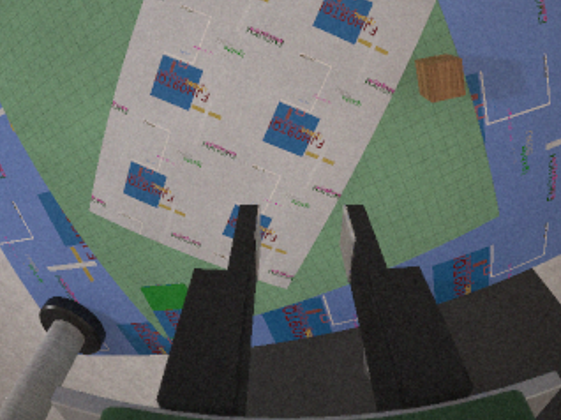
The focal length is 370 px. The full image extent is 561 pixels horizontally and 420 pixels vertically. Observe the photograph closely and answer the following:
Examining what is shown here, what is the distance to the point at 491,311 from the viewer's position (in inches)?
24.07

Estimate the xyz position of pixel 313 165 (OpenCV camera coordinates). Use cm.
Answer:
(2.7, -3.7, 30.4)

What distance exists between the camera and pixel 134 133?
0.964 feet

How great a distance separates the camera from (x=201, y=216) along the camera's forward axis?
0.332 metres

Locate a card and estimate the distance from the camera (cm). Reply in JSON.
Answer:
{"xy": [166, 304], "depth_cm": 39.2}

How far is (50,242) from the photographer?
36.2 cm

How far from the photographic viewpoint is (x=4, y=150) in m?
0.308

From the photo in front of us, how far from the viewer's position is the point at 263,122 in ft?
0.941

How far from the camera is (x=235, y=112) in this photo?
283mm

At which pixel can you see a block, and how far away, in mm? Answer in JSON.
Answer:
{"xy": [440, 78], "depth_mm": 238}

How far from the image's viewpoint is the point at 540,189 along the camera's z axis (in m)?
0.317

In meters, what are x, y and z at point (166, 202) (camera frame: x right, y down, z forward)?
(-0.102, -0.005, 0.326)
